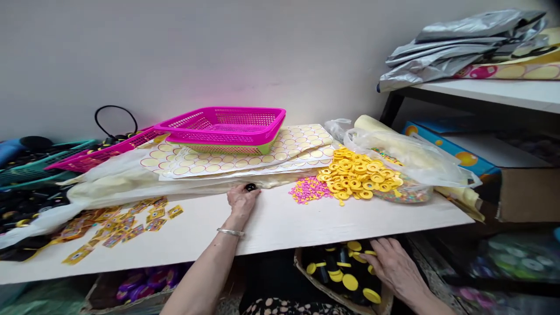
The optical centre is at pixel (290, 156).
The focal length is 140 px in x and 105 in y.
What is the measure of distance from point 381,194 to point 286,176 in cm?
27.8

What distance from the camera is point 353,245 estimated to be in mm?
343

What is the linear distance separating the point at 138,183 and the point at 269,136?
486mm

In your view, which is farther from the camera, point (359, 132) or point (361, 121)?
point (361, 121)

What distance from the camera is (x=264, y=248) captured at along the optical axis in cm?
31.2

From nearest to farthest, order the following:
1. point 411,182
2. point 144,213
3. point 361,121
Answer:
point 411,182
point 144,213
point 361,121

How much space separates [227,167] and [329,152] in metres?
0.335

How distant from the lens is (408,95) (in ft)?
1.588

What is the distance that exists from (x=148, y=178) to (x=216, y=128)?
32.5cm

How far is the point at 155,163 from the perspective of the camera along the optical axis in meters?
0.430

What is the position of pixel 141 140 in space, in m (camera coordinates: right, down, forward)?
(-0.555, -0.078, 0.520)

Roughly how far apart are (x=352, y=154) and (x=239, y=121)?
0.466 metres

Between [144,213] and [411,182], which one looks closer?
[411,182]

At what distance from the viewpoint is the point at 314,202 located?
1.300 ft

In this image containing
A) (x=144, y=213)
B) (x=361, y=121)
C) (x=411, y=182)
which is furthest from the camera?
(x=361, y=121)

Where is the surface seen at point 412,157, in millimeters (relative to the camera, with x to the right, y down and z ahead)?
(361, 6, 411)

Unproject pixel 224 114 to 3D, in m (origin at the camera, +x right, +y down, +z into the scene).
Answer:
(-0.269, -0.230, 0.571)

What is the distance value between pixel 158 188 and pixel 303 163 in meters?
0.485

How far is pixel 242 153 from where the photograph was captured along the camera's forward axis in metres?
0.475

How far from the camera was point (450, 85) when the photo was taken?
337 mm

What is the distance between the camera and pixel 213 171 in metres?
0.426

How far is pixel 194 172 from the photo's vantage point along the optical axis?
0.423 meters

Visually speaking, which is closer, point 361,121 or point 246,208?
point 246,208
